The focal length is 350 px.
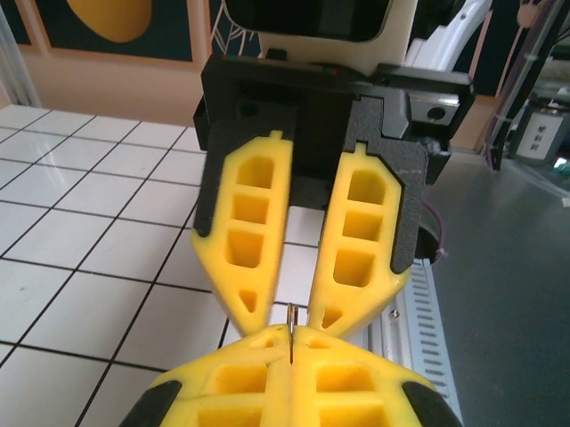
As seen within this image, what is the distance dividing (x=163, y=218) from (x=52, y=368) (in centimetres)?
23.0

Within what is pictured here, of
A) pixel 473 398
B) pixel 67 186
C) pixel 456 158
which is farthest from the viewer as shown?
pixel 456 158

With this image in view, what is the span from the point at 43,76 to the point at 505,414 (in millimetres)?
1000

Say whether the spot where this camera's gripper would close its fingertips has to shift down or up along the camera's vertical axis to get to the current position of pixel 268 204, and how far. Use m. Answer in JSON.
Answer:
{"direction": "up", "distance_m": 0.038}

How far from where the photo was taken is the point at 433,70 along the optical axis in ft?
0.415

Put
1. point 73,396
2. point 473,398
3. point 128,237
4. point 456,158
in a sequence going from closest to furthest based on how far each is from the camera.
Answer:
point 73,396 < point 473,398 < point 128,237 < point 456,158

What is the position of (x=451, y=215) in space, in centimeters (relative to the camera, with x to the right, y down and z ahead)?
(26.5, 0.0, 55.0)

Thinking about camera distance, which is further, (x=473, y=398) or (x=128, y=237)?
(x=128, y=237)

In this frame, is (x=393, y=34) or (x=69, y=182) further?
(x=69, y=182)

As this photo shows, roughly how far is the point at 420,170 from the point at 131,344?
35.1cm

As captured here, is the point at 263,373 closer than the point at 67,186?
Yes

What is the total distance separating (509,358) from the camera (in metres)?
0.371

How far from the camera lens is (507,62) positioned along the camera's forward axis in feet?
2.014

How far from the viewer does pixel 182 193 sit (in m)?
0.551

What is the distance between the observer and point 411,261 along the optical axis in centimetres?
10.0

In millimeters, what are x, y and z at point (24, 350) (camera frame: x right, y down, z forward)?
(-257, 135, 346)

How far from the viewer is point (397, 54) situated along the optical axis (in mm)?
123

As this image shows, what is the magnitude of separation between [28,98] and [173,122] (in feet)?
1.117

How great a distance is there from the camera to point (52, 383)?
0.325 meters

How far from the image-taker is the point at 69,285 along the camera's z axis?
409mm

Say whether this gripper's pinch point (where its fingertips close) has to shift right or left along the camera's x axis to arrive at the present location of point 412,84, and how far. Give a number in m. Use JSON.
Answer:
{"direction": "right", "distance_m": 0.045}

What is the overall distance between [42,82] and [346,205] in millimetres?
930

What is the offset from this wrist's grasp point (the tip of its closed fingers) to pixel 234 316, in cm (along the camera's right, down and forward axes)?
(-1.5, -0.6, 0.4)

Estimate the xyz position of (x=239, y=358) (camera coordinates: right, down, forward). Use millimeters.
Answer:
(-9, 30, 73)

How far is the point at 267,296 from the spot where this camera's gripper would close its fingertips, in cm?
1.4

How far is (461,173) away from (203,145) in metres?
0.615

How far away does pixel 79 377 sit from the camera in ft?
1.083
